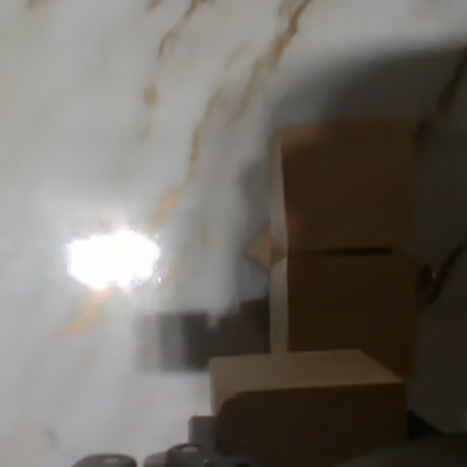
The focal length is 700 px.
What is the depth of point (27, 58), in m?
0.364
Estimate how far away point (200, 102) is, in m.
0.366
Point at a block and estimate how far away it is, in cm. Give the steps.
Location: (342, 205)
Opposite edges: (337, 122), (345, 248)
Size in pixels = √((345 - 337)² + (248 - 122)²) = 126 px
True size ≈ 4.8 cm
Distance from the camera = focal length · true size / size in pixels = 700 · 4.8 / 126 = 26.7 cm
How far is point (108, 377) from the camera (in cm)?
37.1
